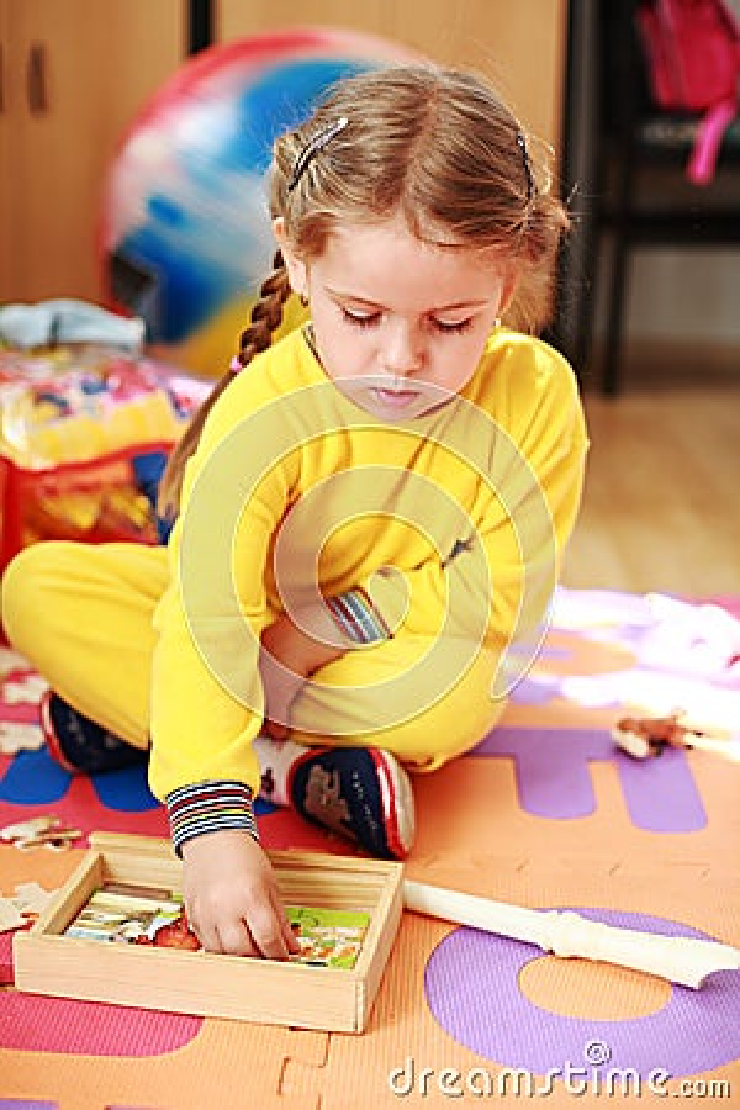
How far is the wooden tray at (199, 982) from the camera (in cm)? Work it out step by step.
Opposite edges: (12, 938), (382, 982)
Physical size ≈ 21.6 cm
Size in pixels = √((382 - 12)² + (982 - 938)²) = 373 px
Focal length ≈ 1620 px
Distance from the camera = focal length · physical size / size in pixels = 1620 · 21.6 / 373 = 93.8 cm
